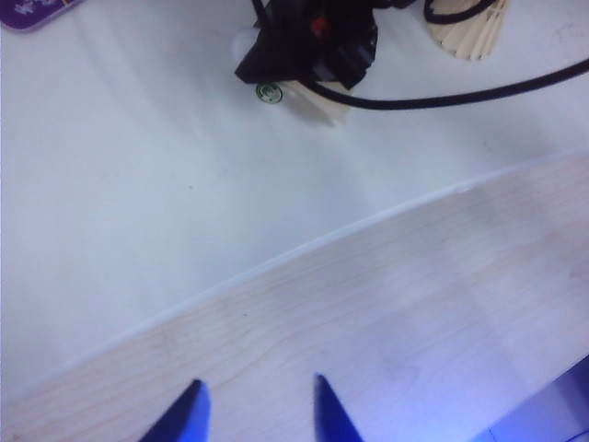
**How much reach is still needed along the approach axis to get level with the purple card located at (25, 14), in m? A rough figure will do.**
0.20

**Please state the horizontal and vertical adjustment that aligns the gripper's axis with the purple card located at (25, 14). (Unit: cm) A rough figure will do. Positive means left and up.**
15, 7

